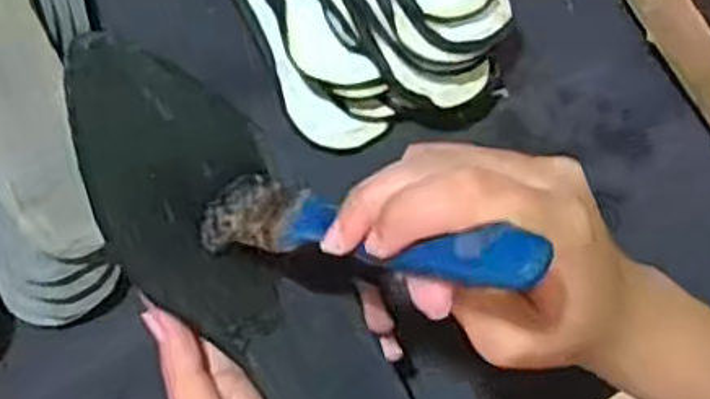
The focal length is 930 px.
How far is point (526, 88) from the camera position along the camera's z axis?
0.502m

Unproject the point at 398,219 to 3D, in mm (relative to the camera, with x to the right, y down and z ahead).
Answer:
(13, 5, 274)

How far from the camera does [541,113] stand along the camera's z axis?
50.0 cm

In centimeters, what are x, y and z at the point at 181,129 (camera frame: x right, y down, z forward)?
(-6.8, -2.8, 36.6)

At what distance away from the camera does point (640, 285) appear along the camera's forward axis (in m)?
0.339

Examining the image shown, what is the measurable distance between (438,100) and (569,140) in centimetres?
9.0

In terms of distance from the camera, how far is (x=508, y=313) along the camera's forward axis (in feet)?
0.973

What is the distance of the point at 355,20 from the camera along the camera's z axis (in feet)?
1.513

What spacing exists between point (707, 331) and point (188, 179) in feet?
0.672

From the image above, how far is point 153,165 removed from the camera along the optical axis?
36.2cm

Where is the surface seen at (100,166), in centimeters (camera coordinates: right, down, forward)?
(-9.5, -1.3, 35.3)

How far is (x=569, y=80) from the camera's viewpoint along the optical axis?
1.668ft

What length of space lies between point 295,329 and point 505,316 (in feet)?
0.404

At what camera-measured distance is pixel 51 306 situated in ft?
1.466

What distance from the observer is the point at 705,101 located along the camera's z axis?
0.463m
